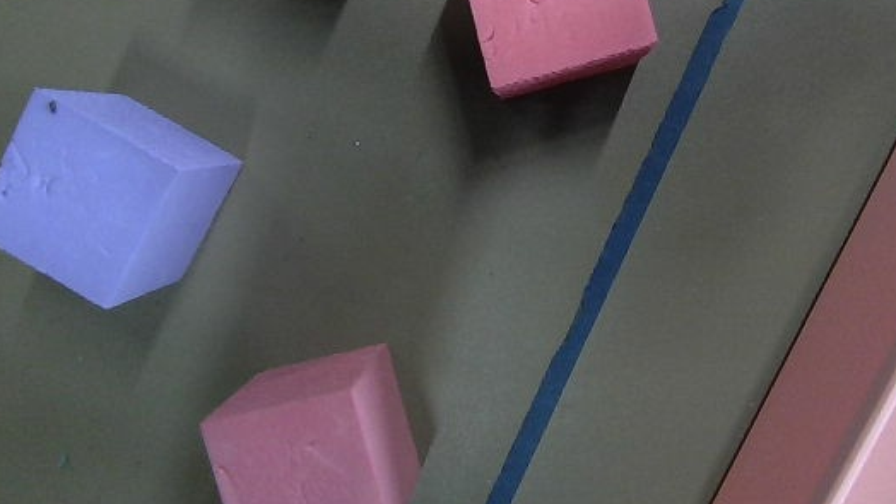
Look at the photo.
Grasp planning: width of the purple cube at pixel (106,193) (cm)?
7.9cm
